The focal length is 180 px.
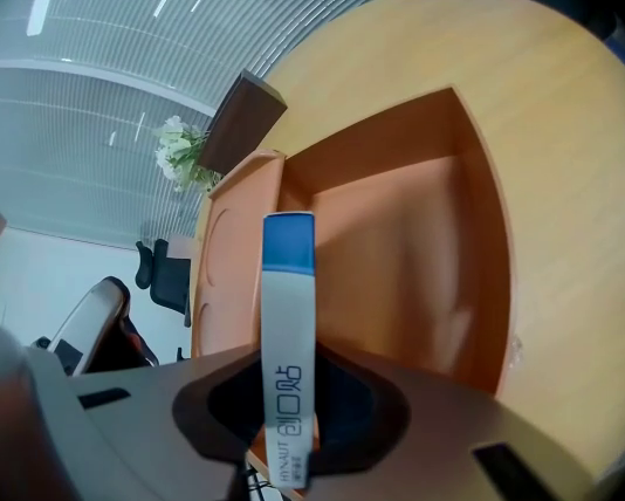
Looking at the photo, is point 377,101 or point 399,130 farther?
point 377,101

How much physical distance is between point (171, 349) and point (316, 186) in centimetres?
153.9

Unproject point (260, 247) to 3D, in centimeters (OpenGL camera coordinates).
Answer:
(-3.4, 0.2, -11.1)

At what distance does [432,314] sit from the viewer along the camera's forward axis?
0.092 m

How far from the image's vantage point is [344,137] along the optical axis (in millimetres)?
97

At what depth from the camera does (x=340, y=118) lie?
181 mm

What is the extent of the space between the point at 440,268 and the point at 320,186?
114 millimetres

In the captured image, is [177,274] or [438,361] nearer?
[438,361]

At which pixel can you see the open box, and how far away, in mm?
(407,226), 111 mm

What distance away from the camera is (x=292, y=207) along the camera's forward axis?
14.5cm

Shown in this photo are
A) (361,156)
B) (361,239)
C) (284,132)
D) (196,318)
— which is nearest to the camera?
(361,156)

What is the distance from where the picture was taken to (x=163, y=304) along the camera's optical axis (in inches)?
36.99

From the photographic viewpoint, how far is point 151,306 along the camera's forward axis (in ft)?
3.072

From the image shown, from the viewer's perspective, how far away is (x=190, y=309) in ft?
1.661

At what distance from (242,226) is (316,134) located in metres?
0.161

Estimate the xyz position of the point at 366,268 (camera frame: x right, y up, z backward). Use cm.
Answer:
(3.9, -1.3, -12.6)

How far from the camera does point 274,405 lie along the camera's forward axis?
73mm

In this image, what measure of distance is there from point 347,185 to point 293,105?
238 millimetres
